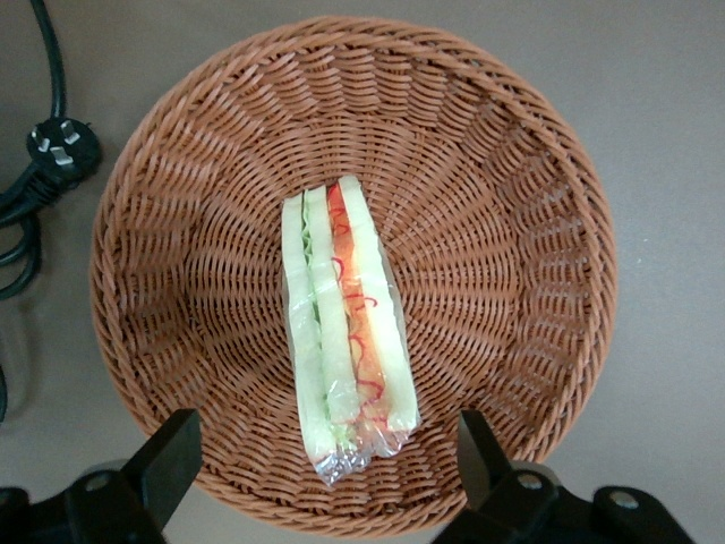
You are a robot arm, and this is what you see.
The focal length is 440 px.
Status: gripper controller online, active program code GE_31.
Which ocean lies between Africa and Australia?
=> The Indian Ocean
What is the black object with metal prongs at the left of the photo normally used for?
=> It is used to connect an electrical device to a power socket.
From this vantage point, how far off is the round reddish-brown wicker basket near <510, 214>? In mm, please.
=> 276
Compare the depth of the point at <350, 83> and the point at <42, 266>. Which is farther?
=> point at <42, 266>
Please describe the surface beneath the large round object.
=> It is a plain, smooth grey surface.
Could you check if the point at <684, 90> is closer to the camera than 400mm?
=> Yep
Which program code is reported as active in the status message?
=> GE_31
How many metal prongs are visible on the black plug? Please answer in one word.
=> Three
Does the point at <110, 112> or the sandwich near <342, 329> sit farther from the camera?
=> point at <110, 112>
